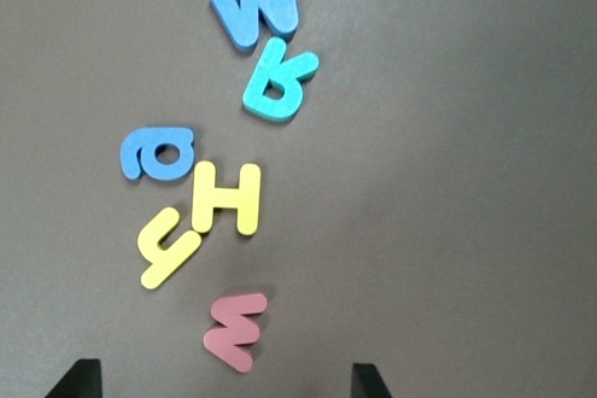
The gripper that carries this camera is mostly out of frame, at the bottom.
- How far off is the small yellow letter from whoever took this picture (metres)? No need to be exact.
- 0.21 metres
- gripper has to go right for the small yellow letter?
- no
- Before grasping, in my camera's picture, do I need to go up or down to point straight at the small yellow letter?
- up
